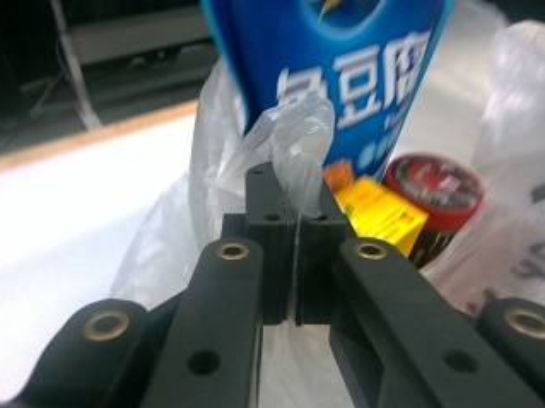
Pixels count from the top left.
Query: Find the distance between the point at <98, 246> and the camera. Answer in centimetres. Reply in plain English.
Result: From where the picture was taken, the point at <98, 246> is about 29.2 cm away.
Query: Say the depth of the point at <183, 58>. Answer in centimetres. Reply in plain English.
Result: From the look of it, the point at <183, 58> is 191.6 cm from the camera.
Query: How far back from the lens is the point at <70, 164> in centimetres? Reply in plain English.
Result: The distance from the camera to the point at <70, 164> is 36.4 cm.
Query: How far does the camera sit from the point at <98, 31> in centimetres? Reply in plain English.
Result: The point at <98, 31> has a depth from the camera of 148.0 cm.
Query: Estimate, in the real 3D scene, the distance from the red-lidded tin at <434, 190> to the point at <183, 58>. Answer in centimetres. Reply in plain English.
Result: The red-lidded tin at <434, 190> and the point at <183, 58> are 191.5 cm apart.
